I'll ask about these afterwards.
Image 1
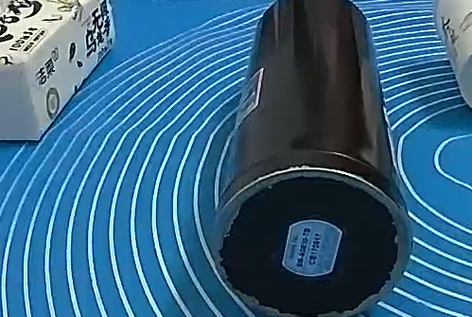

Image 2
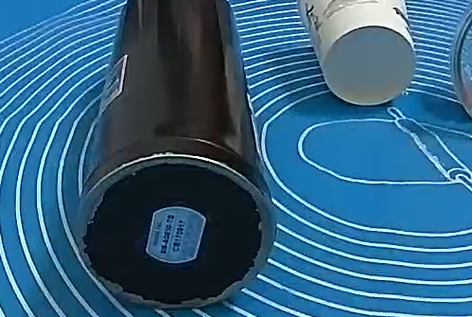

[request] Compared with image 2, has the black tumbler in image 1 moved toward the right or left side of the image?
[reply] right
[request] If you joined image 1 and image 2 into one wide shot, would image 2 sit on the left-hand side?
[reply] no
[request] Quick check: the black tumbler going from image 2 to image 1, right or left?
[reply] right
